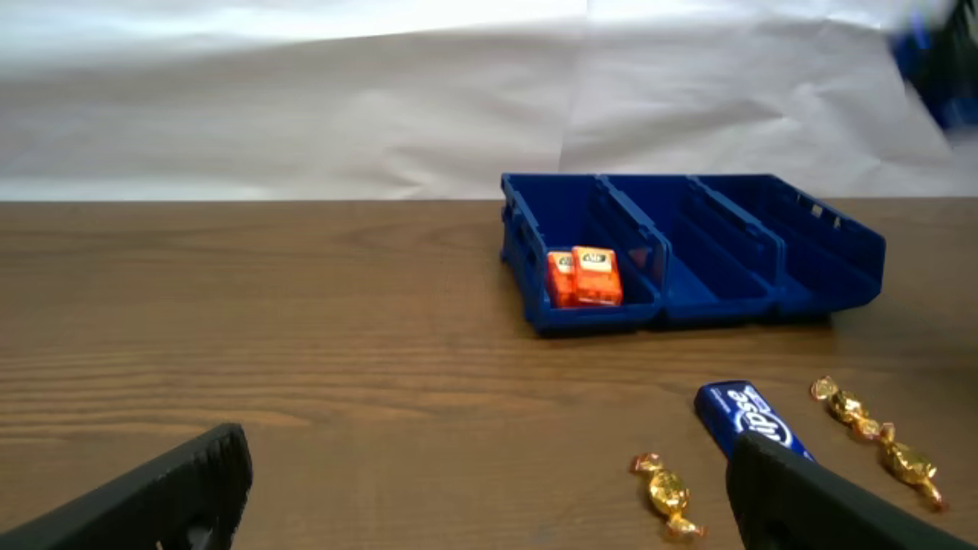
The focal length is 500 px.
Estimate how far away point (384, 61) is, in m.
0.522
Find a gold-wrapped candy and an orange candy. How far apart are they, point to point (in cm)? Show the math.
Gold-wrapped candy: pixel (908, 463), depth ≈ 29.6 cm
Orange candy: pixel (596, 265), depth ≈ 40.3 cm
Gap across the image ≈ 20.4 cm
Depth gap = 40.3 − 29.6 = 10.7 cm
Straight-line distance = √(gap across the image² + depth gap²) = √(20.4² + 10.7²) = 23.0 cm
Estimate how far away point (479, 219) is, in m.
0.577
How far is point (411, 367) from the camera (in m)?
0.361
